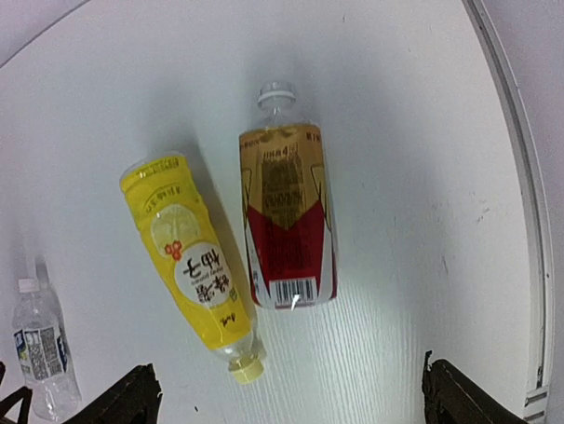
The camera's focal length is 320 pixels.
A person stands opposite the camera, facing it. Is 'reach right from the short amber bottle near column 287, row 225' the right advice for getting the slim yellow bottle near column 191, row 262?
yes
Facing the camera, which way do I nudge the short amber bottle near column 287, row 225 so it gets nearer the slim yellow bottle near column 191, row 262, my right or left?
right
